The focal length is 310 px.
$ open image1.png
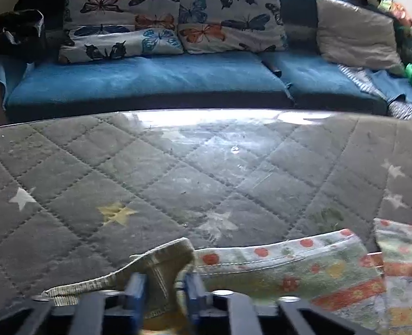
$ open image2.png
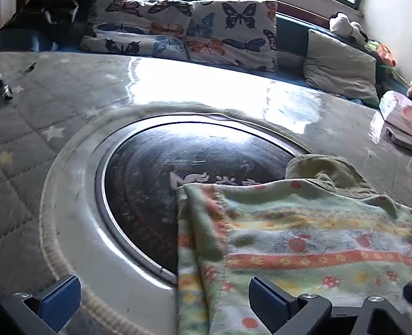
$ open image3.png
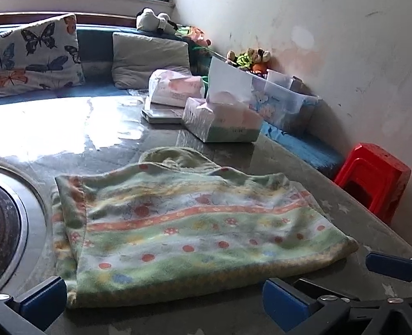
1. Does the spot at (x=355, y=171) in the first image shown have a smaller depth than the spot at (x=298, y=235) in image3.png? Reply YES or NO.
YES
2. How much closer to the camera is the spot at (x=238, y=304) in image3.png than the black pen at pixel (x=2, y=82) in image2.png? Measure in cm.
10.0cm
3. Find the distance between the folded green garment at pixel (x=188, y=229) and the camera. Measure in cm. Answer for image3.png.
27.2cm
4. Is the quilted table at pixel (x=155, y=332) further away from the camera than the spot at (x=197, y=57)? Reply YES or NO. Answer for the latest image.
NO
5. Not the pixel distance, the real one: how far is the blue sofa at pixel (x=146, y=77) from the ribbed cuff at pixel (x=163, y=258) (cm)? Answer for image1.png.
107.3cm
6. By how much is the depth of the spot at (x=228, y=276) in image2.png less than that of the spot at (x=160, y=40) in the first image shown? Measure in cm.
118.2cm
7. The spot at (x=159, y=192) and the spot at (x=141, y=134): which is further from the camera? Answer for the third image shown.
the spot at (x=141, y=134)
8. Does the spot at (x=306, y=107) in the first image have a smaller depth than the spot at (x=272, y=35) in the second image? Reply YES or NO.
YES
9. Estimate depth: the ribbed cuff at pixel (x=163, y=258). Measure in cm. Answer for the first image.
17.0cm
